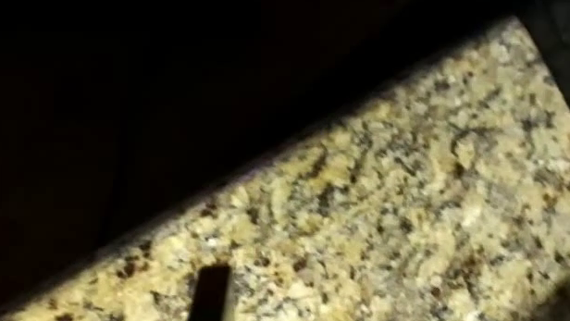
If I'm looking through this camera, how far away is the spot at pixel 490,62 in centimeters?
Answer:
36.0 centimetres.
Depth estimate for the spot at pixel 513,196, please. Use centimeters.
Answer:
35.5 centimetres.
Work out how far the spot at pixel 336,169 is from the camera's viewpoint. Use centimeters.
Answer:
34.4 centimetres.
